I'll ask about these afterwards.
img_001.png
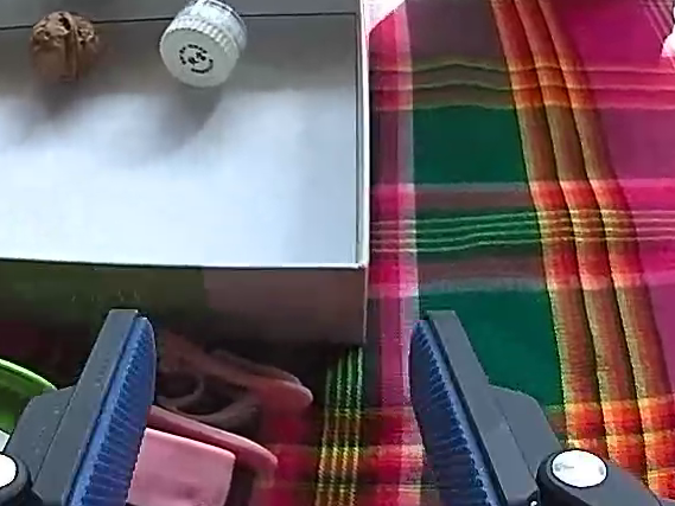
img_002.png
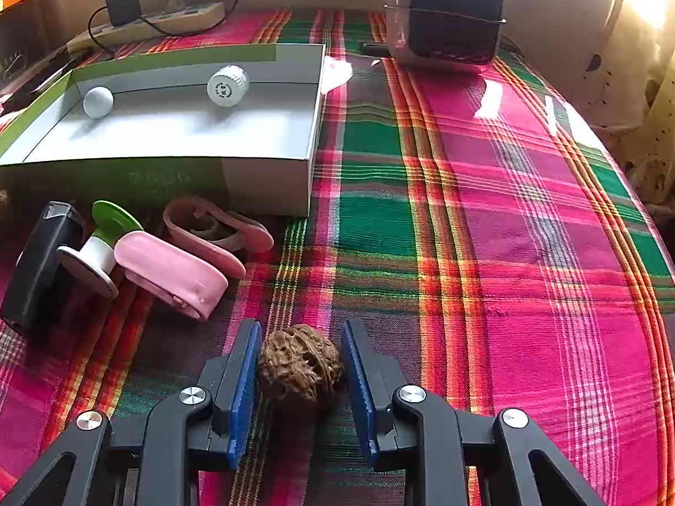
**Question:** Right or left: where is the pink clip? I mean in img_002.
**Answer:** left

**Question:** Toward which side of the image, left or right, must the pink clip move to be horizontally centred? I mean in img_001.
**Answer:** right

